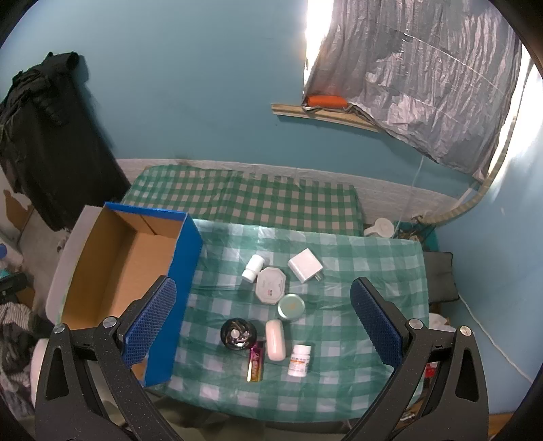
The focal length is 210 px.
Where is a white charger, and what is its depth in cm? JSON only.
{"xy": [304, 265], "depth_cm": 38.3}
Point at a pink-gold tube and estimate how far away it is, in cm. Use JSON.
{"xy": [255, 361], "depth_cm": 30.1}
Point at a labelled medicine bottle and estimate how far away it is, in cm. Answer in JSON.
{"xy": [299, 360], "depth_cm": 28.4}
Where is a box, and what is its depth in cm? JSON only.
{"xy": [119, 278], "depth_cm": 38.8}
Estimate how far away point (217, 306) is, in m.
0.367
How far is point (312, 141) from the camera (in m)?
0.813
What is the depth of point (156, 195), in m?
0.977
